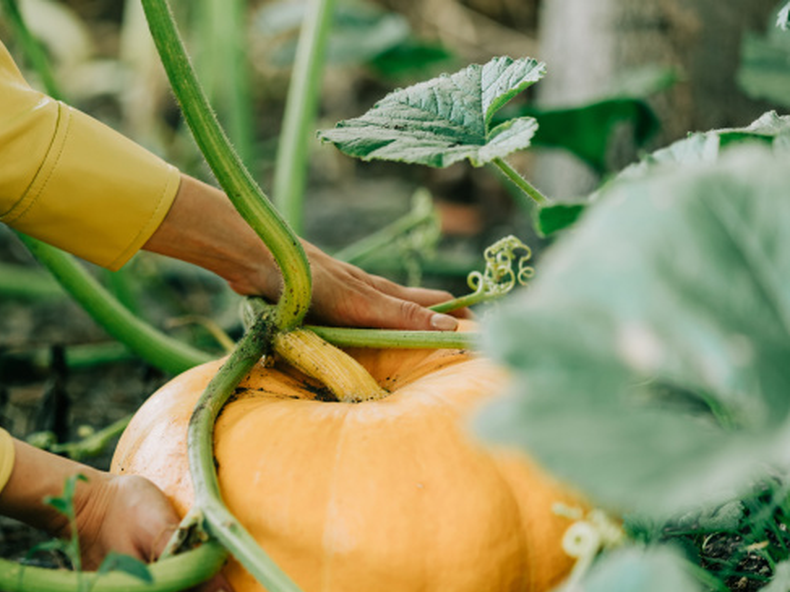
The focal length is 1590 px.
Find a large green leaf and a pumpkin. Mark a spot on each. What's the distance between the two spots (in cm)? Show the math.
Large green leaf: at (445, 119), depth ≈ 106.4 cm
Pumpkin: at (365, 511), depth ≈ 96.5 cm
Difference across the image ≈ 26.3 cm
Depth difference = 106.4 - 96.5 = 9.9 cm
Straight-line distance = √(difference across the image² + depth difference²) = √(26.3² + 9.9²) = 28.1 cm
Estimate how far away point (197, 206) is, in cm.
114.1
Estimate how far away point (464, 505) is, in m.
0.962
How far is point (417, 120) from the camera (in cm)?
106.7
